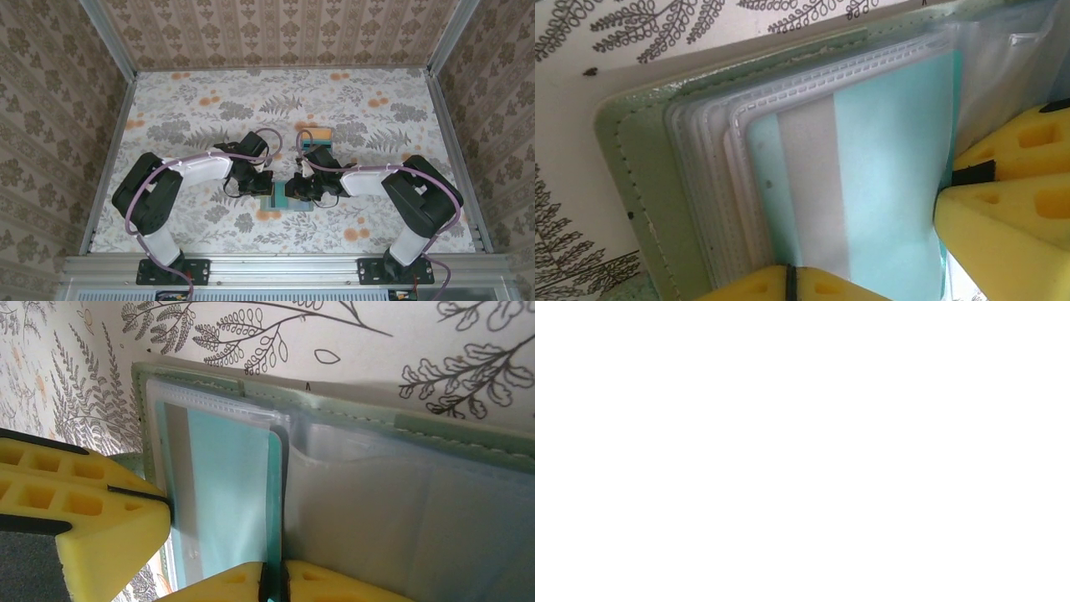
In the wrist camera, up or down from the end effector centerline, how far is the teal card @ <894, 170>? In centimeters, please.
up: 2.2 cm

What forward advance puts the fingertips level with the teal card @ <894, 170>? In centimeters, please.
roughly 1.6 cm

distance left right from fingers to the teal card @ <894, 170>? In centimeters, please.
right: 2.5 cm

